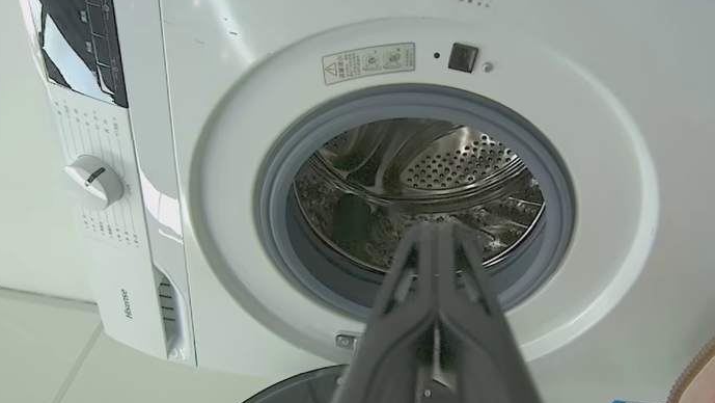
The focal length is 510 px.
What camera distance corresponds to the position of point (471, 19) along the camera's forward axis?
0.381m

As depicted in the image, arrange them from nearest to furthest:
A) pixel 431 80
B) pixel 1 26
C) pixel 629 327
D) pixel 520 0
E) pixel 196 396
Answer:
pixel 520 0
pixel 431 80
pixel 629 327
pixel 1 26
pixel 196 396

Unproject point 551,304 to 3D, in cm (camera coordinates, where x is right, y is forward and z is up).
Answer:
(23.4, 59.2, -12.5)

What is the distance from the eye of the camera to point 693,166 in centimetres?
43.3

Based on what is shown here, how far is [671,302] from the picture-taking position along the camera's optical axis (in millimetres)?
543

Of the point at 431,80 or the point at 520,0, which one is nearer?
the point at 520,0

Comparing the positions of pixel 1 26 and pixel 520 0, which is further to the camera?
pixel 1 26

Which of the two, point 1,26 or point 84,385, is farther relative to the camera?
point 84,385

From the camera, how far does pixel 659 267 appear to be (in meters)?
0.513

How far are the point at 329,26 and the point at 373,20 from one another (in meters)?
0.034

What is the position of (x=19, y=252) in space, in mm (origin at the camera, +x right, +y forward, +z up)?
(-855, 1411, -131)

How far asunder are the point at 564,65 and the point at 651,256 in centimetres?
23.9

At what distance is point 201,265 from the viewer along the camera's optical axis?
0.594 m

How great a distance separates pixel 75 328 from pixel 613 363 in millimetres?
1313

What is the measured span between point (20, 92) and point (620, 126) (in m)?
1.152

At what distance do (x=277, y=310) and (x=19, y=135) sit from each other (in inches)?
33.85

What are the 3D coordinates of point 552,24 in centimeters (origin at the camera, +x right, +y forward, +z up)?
(14.8, 37.5, 13.6)

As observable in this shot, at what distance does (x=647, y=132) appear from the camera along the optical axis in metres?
0.418

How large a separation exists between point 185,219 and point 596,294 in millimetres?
463

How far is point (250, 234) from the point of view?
22.76 inches

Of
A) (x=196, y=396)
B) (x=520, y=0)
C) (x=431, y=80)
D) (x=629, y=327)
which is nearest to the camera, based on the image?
(x=520, y=0)

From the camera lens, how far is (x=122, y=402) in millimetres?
1232

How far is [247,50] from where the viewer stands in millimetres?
425
